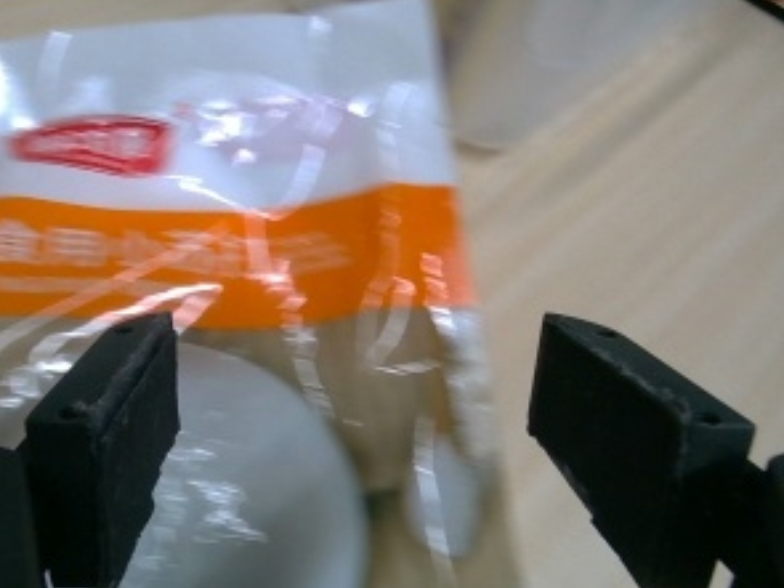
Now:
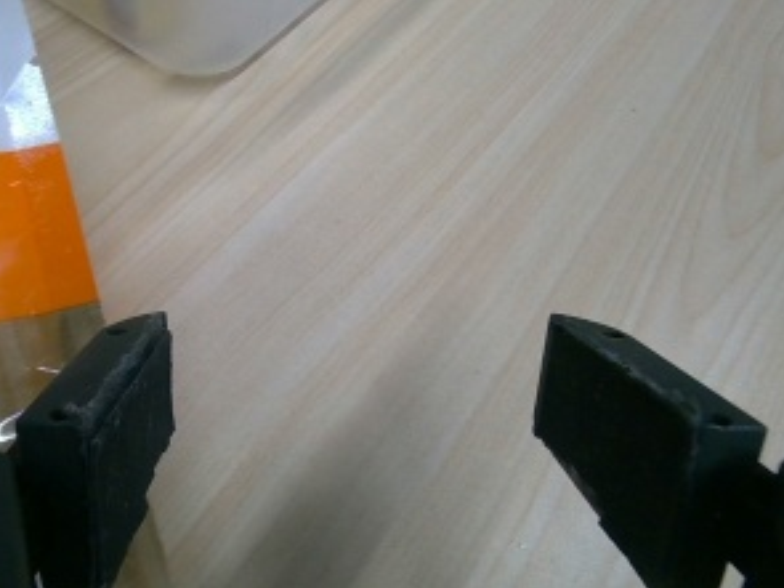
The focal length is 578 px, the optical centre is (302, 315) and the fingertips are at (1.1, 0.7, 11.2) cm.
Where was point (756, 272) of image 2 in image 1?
out of view
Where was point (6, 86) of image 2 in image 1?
[424, 140]
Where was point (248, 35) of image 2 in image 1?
[511, 120]
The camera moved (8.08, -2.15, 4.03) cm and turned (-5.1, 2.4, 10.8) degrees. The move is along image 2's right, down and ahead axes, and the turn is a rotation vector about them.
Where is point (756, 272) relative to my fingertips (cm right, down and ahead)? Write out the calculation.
In image 1: out of view, so can't triangulate
Estimated depth ≈ 17.7 cm
Right of the camera ≈ 14.1 cm
Down from the camera ≈ -1.3 cm
Offset = (right, down, depth) - fingertips = (14.1, -1.3, 17.7) - (1.1, 0.7, 11.2) = (13.0, -2.0, 6.5) cm
Between the fingers? no
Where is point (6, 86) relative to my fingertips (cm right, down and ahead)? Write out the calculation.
In image 1: (424, 140)
Lens distortion: small
Corrected for the turn = (424, 140) rotated by (5.1, -2.4, -10.8) degrees = (362, 66)
Parallax in x = 362 - 6 = 356 px
Pixels from centre = 362 - 302 = 60 px
Depth = (focal length * move right - pixels from centre * move ahead) / parallax = (578 * 8.08 - 60 * 4.03) / 356 = (4670.24 - 241.8) / 356 = 4428.44 / 356 = 12.4 cm
Right of the camera = (x - centre x) * depth / focal length = (6 - 302) * 12.4 / 578 = -6.4 cm
Down from the camera = (y - centre y) * depth / focal length = (86 - 315) * 12.4 / 578 = -4.9 cm
Offset = (right, down, depth) - fingertips = (-6.4, -4.9, 12.4) - (1.1, 0.7, 11.2) = (-7.5, -5.6, 1.2) cm
Between the fingers? no
